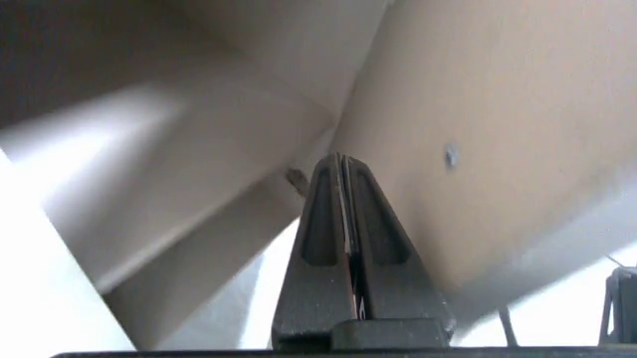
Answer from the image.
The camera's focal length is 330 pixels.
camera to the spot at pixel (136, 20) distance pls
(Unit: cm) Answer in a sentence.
From the lens, the spot at pixel (136, 20) is about 55.4 centimetres away.
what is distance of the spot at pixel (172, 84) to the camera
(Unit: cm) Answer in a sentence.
From the lens, the spot at pixel (172, 84) is about 47.6 centimetres away.
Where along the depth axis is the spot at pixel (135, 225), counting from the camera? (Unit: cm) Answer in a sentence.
The spot at pixel (135, 225) appears at a camera distance of 32.9 centimetres.
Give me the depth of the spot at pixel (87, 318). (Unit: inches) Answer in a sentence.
The spot at pixel (87, 318) has a depth from the camera of 10.4 inches.
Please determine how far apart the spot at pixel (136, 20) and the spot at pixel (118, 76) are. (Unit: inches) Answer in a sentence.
The straight-line distance between the spot at pixel (136, 20) and the spot at pixel (118, 76) is 6.3 inches.
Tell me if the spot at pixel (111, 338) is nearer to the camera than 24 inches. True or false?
True
